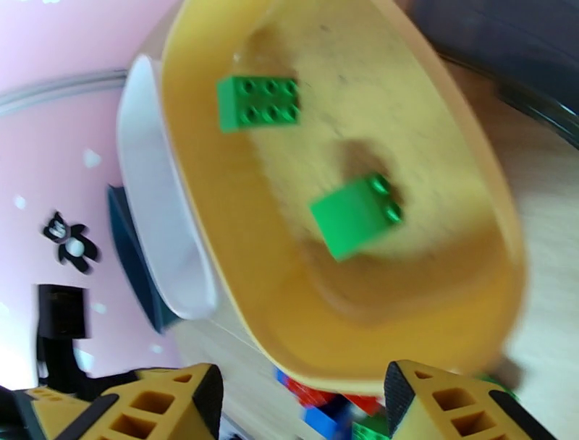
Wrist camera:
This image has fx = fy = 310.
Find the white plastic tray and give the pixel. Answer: 155,203
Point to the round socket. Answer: I can't tell, because I don't see any round socket.
